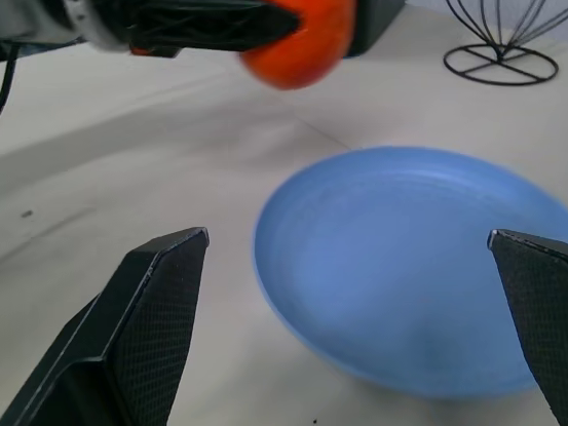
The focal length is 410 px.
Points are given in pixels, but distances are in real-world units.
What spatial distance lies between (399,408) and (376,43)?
51.3cm

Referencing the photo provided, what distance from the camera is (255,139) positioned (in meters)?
0.392

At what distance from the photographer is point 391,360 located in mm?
194

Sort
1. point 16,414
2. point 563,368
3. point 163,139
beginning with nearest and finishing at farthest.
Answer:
point 16,414
point 563,368
point 163,139

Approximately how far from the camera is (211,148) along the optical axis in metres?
0.383

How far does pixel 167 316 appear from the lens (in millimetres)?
76

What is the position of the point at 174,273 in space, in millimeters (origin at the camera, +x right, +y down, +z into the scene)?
(-21, 12, 79)

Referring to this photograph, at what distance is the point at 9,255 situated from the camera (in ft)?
0.945

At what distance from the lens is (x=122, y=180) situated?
351 mm

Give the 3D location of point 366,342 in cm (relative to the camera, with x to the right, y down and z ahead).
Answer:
(4.2, 6.6, 20.5)

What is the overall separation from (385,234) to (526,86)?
0.313m

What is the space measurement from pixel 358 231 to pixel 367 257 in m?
0.024

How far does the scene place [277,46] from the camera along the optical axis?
0.247 meters

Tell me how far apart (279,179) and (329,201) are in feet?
0.189

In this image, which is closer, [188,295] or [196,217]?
[188,295]

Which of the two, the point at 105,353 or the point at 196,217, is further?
the point at 196,217

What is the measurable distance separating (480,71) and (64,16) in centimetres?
44.4

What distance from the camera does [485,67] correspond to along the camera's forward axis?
0.493 m

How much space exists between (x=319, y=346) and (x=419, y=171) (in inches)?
6.89

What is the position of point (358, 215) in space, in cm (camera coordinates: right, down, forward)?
(5.3, 0.1, 28.5)

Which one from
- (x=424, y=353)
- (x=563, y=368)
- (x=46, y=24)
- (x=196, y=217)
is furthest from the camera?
(x=196, y=217)

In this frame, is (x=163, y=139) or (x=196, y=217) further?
(x=163, y=139)

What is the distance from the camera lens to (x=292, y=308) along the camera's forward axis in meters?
0.219
